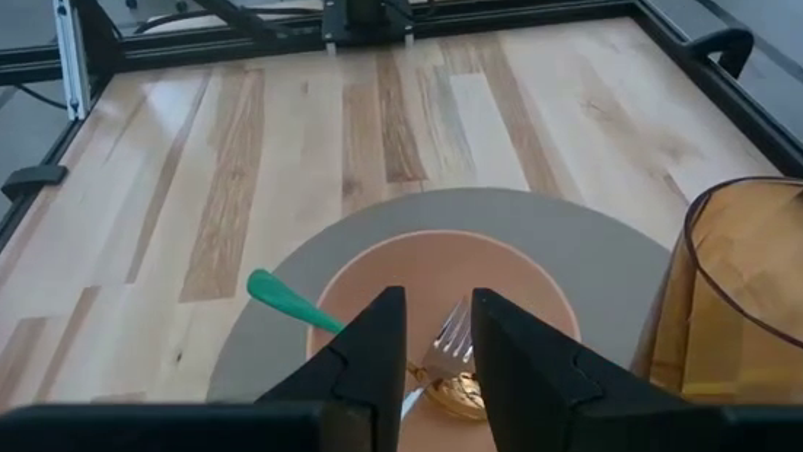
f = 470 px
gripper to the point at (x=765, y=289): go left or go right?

right

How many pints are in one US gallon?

8 pints

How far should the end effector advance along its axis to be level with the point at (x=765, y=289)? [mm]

roughly 97 millimetres

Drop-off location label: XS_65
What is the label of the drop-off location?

XS_65

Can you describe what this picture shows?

A black gripper reaches over a peach-colored dish holding a fork and other utensils, set on a round gray mat on a wooden table, with an amber-colored container at the right.

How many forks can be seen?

One fork

